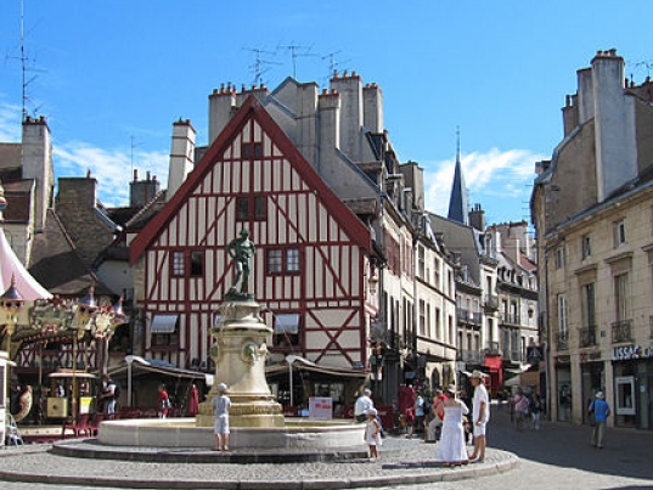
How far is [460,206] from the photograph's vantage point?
67.9 meters

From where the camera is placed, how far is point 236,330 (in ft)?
55.1

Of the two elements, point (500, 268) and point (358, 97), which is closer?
point (358, 97)

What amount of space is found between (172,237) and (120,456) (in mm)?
18314

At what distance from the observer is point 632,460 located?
16296mm

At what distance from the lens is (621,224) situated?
28.3 meters

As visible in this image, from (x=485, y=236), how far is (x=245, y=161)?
33671 millimetres

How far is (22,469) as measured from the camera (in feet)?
41.7

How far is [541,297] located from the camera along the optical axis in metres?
36.7

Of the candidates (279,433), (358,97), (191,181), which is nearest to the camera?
(279,433)

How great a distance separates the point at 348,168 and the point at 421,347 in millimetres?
11413

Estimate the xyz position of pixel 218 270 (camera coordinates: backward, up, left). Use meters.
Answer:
(-31.68, -0.88, 3.72)

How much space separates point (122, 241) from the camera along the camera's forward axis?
37943 millimetres

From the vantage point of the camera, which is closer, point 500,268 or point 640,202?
point 640,202

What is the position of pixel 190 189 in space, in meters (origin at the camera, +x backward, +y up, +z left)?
(-32.22, 1.95, 4.75)

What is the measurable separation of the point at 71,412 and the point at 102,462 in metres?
10.8

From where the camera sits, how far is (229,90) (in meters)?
36.8

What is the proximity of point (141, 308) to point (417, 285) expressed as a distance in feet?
50.9

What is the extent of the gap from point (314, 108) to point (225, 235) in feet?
23.2

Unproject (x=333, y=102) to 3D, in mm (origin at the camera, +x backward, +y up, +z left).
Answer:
(-35709, 5472, -278)

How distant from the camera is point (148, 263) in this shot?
32106 mm

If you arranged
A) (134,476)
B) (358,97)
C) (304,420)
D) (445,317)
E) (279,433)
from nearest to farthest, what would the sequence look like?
(134,476) < (279,433) < (304,420) < (358,97) < (445,317)

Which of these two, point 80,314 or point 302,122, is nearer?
point 80,314
